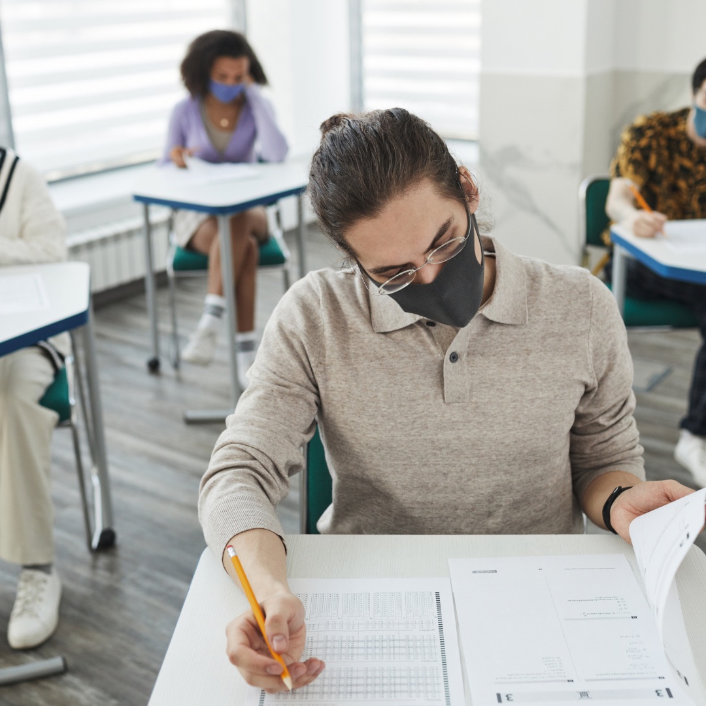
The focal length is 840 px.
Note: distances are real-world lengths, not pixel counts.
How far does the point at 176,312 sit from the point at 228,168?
1.10 metres

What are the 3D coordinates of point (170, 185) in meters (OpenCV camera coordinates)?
(-0.68, -0.62, 3.13)

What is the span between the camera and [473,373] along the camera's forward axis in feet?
3.91

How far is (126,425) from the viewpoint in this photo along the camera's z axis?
3.13 m

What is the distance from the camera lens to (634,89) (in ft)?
13.1

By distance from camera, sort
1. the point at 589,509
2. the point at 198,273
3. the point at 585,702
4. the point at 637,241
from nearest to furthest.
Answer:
the point at 585,702, the point at 589,509, the point at 637,241, the point at 198,273

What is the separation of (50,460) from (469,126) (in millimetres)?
3924

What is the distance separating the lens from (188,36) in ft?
15.8

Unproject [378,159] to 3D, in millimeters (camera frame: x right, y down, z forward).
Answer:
(32, -238, 1038)

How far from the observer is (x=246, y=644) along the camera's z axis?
0.87 m

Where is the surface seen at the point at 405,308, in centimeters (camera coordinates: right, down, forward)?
(7, -6, 117)

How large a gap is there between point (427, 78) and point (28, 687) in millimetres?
4456

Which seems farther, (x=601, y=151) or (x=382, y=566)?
(x=601, y=151)

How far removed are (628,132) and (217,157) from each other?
1652 millimetres

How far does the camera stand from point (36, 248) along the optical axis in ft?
7.57

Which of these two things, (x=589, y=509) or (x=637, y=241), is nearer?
(x=589, y=509)

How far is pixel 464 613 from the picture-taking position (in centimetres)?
94

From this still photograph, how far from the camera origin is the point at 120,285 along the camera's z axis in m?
4.42

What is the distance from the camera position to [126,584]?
7.41 feet

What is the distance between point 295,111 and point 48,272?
11.3 ft

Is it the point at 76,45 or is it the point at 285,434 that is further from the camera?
the point at 76,45

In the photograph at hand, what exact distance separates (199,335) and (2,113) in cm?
154

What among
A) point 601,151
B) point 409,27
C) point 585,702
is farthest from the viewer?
point 409,27
